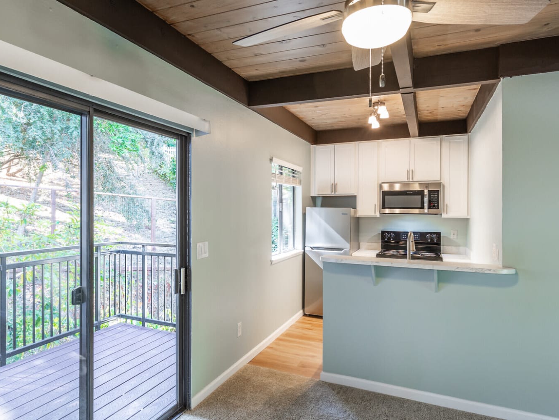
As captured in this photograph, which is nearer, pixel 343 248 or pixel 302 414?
pixel 302 414

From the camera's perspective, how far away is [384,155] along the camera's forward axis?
4.89 metres

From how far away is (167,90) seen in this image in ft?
7.50

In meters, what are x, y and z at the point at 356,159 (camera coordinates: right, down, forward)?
(0.96, -0.64, 4.98)

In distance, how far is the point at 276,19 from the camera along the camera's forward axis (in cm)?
212

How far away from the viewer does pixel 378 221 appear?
17.2ft

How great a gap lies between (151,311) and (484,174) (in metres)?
2.91

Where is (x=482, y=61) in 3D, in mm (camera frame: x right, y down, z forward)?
(1341, -994, 2696)

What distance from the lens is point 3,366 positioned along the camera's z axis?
58.1 inches

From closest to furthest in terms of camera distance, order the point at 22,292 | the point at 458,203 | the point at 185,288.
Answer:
the point at 22,292 → the point at 185,288 → the point at 458,203

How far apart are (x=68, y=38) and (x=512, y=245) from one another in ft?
9.27

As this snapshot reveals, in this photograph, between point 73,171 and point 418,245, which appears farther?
point 418,245

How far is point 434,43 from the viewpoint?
2564 millimetres

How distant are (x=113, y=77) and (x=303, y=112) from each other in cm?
261

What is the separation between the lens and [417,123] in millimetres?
4103

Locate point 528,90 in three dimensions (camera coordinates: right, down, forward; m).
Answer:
(1.58, -0.76, 2.61)

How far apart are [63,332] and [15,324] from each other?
0.25 meters

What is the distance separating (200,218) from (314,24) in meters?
1.50

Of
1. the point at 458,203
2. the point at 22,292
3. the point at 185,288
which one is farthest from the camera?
the point at 458,203

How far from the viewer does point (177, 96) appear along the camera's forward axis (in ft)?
7.81

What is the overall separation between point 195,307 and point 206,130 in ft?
3.92

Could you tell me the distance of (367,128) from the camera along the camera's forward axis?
498 cm

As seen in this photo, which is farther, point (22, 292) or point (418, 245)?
point (418, 245)
